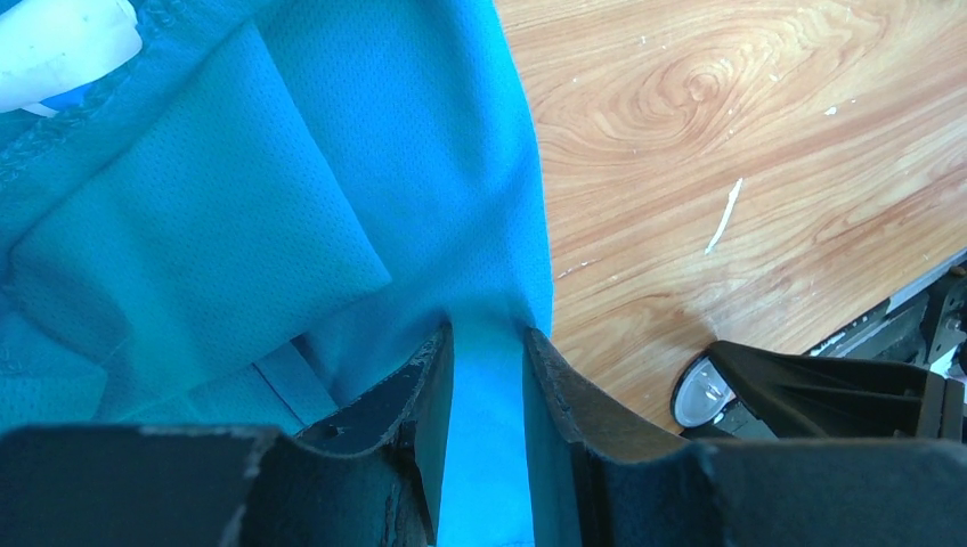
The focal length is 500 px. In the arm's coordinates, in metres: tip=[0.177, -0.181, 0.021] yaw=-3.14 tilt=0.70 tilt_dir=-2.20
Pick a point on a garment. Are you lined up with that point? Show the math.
Garment: pixel (273, 207)
Where the gripper would land if lowered vertically: (480, 328)
Error right in the image: about -0.056 m
Error up in the image: about 0.044 m
Image right, in the arm's axes = (cos(yaw), sin(yaw)) = (cos(-3.14), sin(-3.14)) = (-1.000, -0.002)
Image up, in the arm's axes = (-sin(yaw), cos(yaw)) = (0.002, -1.000)
Move = error right * image right + error up * image up = -0.056 * (-1.000, -0.002) + 0.044 * (0.002, -1.000) = (0.056, -0.044) m
New position = tip + move = (0.177, -0.181) + (0.056, -0.044) = (0.233, -0.225) m
Length of the move = sqrt(0.056^2 + (-0.044)^2) = 0.071 m
Lined up (within 0.02 m)? 0.071 >= 0.02, so no
